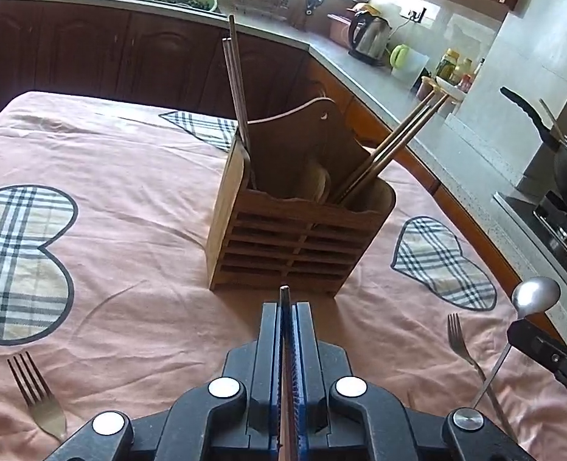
Say the depth of the point at 493,105. No need to be exact. Write numbers in words. Answer: One thousand one hundred eight millimetres.
What distance is the point at 92,350 from the camera at? No need to be exact. Write numbers in words. Answer: Two hundred ninety-two millimetres.
Could you estimate how far the point at 322,277 is from the camera? No need to be exact. Write numbers in words. Answer: Four hundred thirty-four millimetres.
How far from the camera would you say the point at 157,304 is? No need to be exact. Write numbers in words. Answer: Three hundred fifty-seven millimetres.
How far away does the point at 328,276 sit from the point where this was shot? No need to be exact. Write numbers in words. Answer: Four hundred thirty-seven millimetres.
How far is the point at 322,277 away from the point at 248,201? No need to be exact. Write numbers in words. Answer: One hundred forty-eight millimetres.
how far away is the point at 248,201 from the camera in this shot
No need to be exact. Write numbers in words. Answer: Three hundred thirty-six millimetres.
Quick one: depth of the point at 190,356? No need to be exact. Write numbers in words. Answer: Three hundred thirty millimetres.
